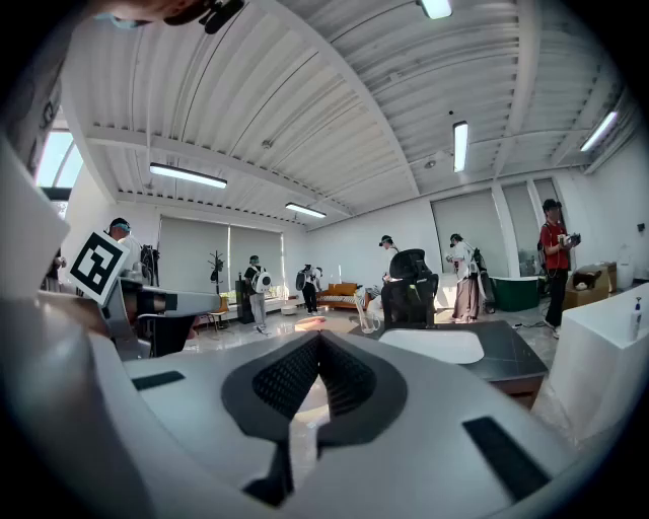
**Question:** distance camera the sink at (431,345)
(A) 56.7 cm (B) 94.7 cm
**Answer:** (A) 56.7 cm

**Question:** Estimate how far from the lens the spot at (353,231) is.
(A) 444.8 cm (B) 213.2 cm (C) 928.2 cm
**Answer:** (A) 444.8 cm

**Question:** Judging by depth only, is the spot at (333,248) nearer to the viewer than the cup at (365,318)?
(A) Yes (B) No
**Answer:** (B) No

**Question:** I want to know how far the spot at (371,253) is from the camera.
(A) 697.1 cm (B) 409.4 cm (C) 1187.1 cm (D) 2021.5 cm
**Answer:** (B) 409.4 cm

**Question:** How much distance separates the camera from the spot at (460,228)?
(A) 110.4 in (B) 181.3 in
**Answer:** (A) 110.4 in

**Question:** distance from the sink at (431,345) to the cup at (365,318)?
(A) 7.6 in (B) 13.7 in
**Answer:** (B) 13.7 in

